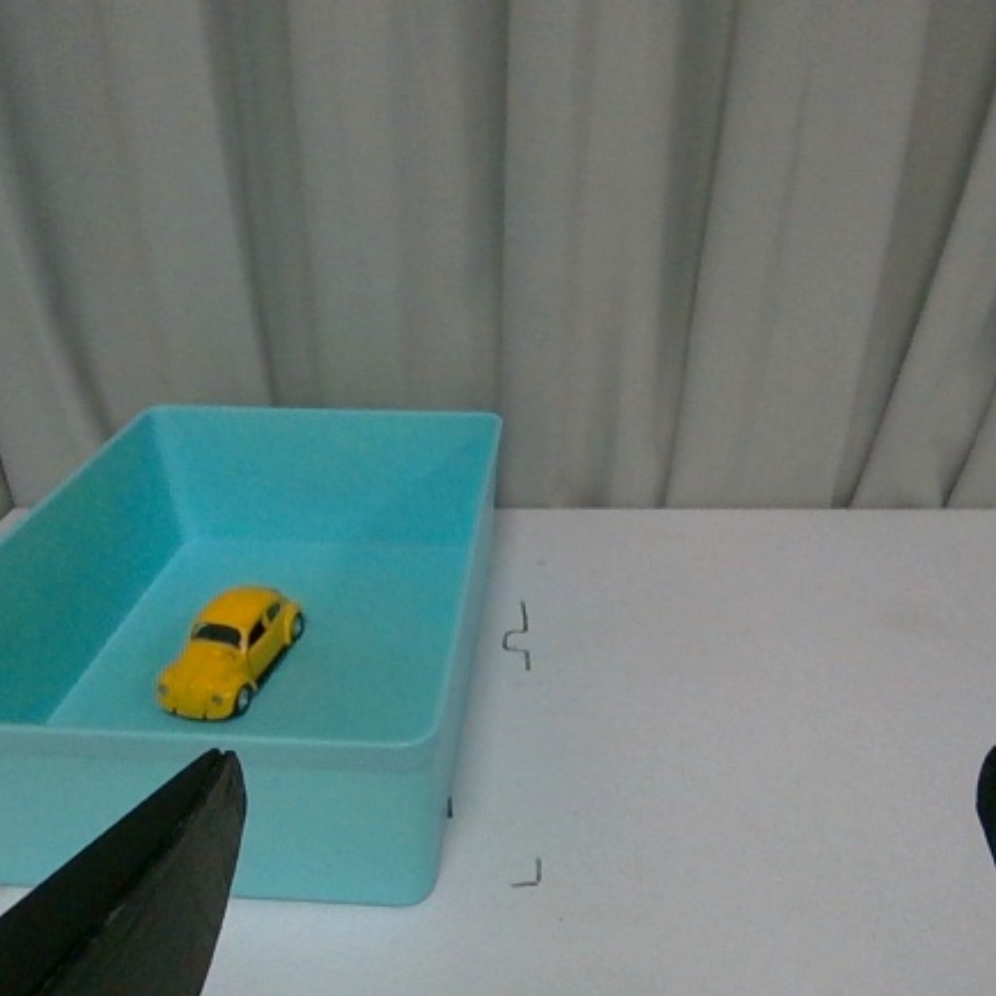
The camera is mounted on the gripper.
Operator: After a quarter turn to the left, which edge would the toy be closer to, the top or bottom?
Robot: bottom
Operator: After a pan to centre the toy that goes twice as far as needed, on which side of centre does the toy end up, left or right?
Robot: right
